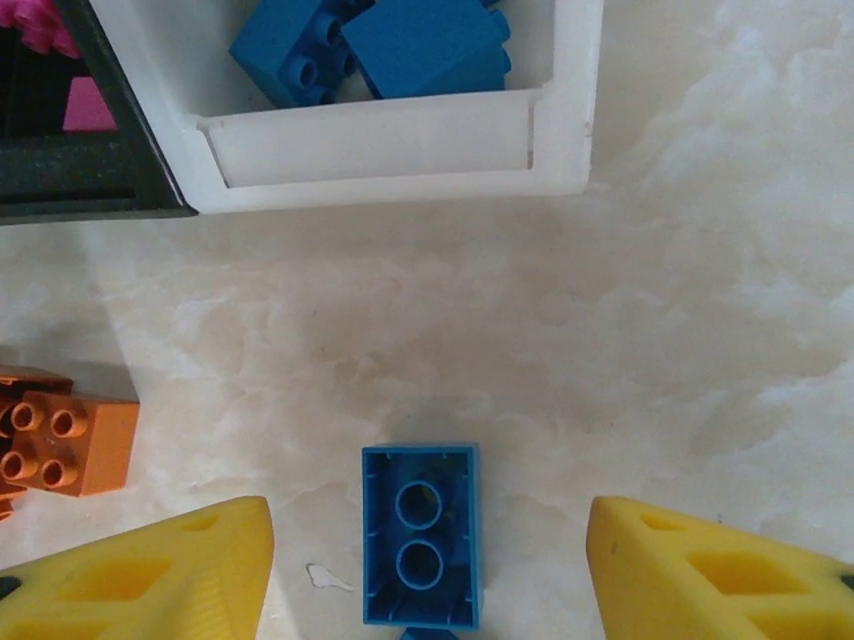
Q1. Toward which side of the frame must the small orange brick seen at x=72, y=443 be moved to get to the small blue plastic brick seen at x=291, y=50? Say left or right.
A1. right

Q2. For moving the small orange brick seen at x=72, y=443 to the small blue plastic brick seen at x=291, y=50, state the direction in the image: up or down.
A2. up

